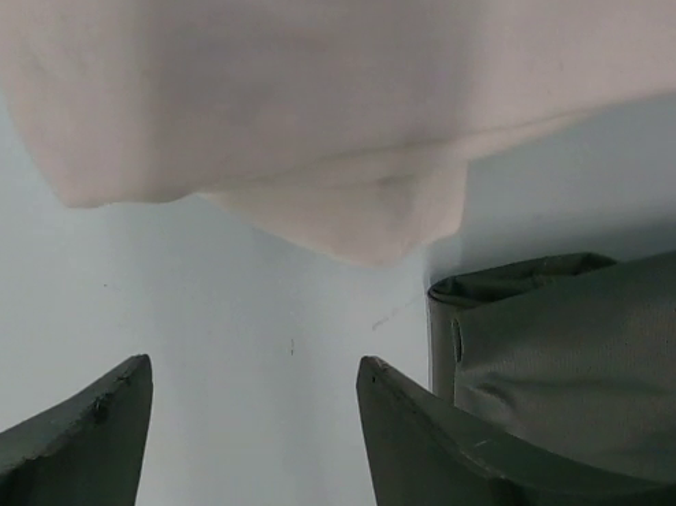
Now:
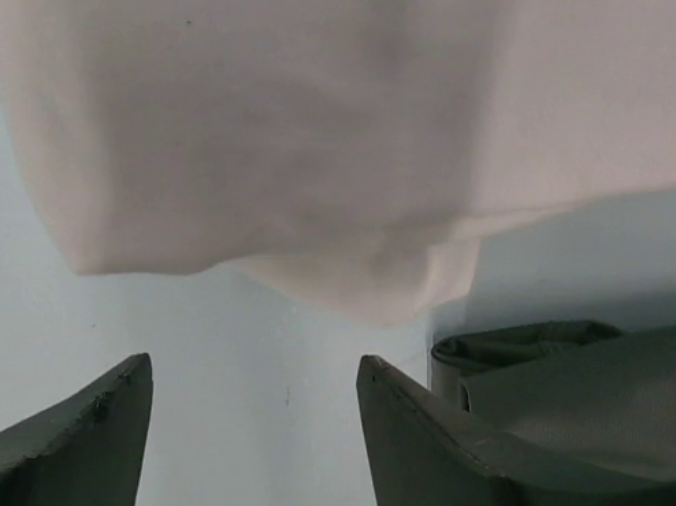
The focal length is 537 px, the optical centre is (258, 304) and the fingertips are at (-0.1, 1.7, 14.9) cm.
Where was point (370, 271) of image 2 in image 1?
[357, 206]
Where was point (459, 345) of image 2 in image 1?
[455, 284]
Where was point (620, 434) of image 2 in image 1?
[616, 362]
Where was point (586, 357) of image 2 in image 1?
[579, 287]
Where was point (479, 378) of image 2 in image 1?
[472, 312]
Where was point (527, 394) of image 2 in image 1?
[521, 327]
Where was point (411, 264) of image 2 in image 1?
[397, 196]
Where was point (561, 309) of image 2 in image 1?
[557, 243]
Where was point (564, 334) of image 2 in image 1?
[559, 267]
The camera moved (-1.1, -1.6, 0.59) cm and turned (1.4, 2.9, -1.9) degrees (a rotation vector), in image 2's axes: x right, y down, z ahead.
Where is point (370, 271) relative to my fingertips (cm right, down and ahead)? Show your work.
In image 1: (357, 206)
Lens distortion: small
With the camera's turn undone = (357, 206) rotated by (-1.4, -2.9, 1.9) degrees = (332, 223)
Parallax in y = 223 - 271 = -48 px
Pixels from centre = 223 - 304 = -81 px
Depth = (focal length · move down - pixels from centre · move ahead) / parallax = (537 · (-1.6) - (-81) · 0.59) / (-48) = (-859.2 - (-47.79)) / (-48) = -811.41 / (-48) = 16.9 cm
Right of the camera = (x - centre x) · depth / focal length = (370 - 258) · 16.9 / 537 = 3.5 cm
Down from the camera = (y - centre y) · depth / focal length = (271 - 304) · 16.9 / 537 = -1.0 cm
From the fingertips = (right, down, depth) - fingertips = (3.5, -1.0, 16.9) - (-0.1, 1.7, 14.9) = (3.6, -2.7, 2.0) cm
Would the fingertips close on that exact spot? no
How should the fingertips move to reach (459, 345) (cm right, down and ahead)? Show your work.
In image 1: (455, 284)
Lens distortion: small
With the camera's turn undone = (455, 284) rotated by (-1.4, -2.9, 1.9) degrees = (425, 303)
Parallax in y = 303 - 345 = -42 px
Pixels from centre = 303 - 304 = -1 px
Depth = (focal length · move down - pixels from centre · move ahead) / parallax = (537 · (-1.6) - (-1) · 0.59) / (-42) = (-859.2 - (-0.59)) / (-42) = -858.61 / (-42) = 20.4 cm
Right of the camera = (x - centre x) · depth / focal length = (459 - 258) · 20.4 / 537 = 7.6 cm
Down from the camera = (y - centre y) · depth / focal length = (345 - 304) · 20.4 / 537 = 1.6 cm
From the fingertips = (right, down, depth) - fingertips = (7.6, 1.6, 20.4) - (-0.1, 1.7, 14.9) = (7.7, -0.1, 5.5) cm
Would the fingertips close on that exact spot? no
